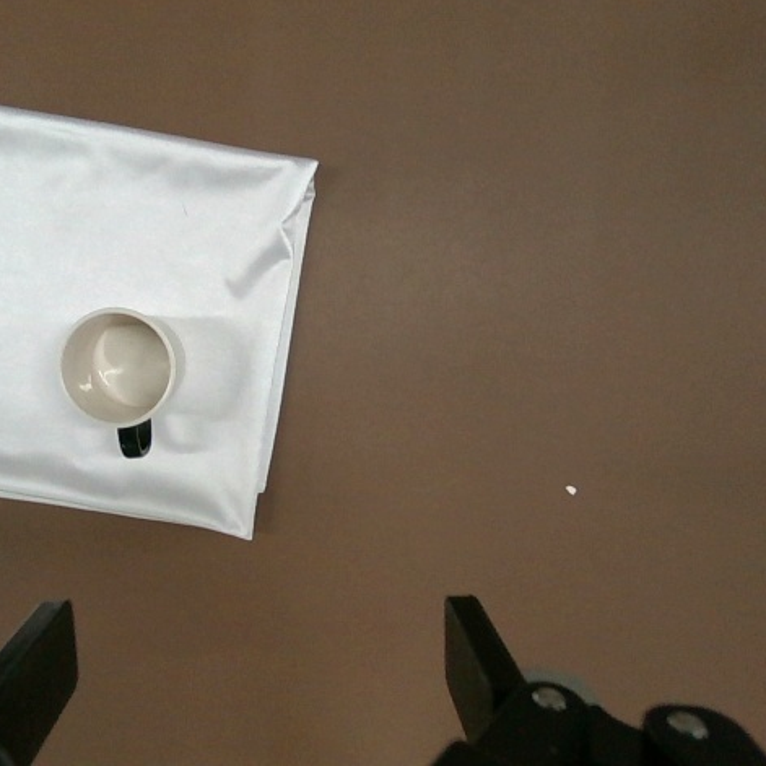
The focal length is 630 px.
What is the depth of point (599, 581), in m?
0.607
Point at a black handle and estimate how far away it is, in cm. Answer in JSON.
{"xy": [134, 439], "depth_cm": 53.2}
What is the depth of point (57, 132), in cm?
56.1
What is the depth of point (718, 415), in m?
0.598
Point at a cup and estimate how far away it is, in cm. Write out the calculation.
Location: (121, 358)
Edges: (61, 356), (166, 397)
Apparent size = √((166 - 61)² + (397 - 356)²) = 113 px
True size ≈ 10.2 cm
Depth = focal length · true size / apparent size = 630 · 10.2 / 113 = 56.9 cm
